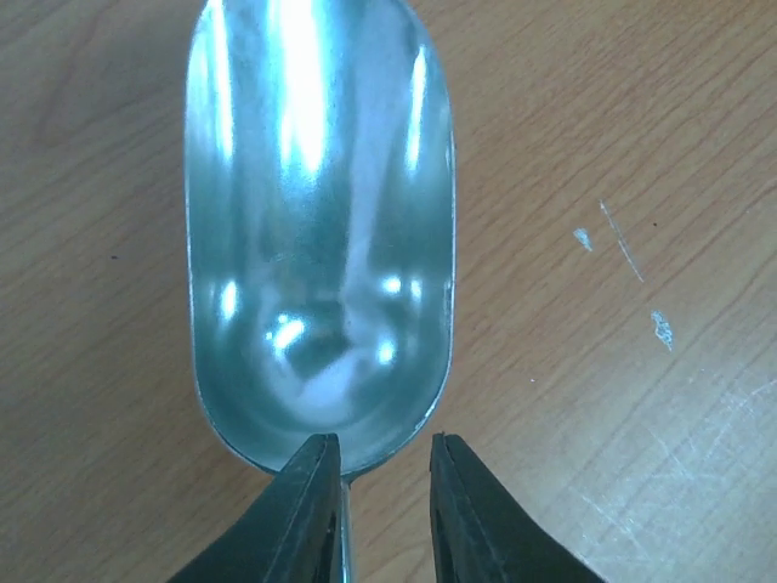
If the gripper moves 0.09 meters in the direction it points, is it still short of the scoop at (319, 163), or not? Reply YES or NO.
NO
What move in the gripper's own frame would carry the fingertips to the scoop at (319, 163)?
It's 1.9 centimeters to the left, 4.9 centimeters up and 6.4 centimeters forward in the gripper's frame.
